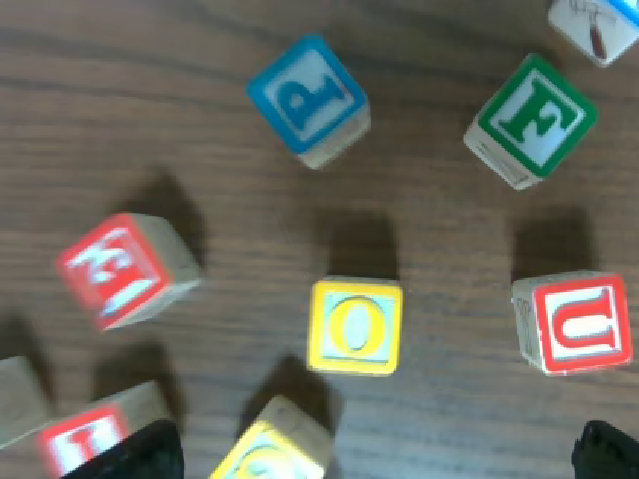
1. Is the yellow-topped cube at pixel (356, 303) to the left or right of the red-lettered cube at pixel (130, 268) in the image?
right
2. From this view, does the yellow-topped cube at pixel (356, 303) appear wider than 0.012m? Return a boolean.
true
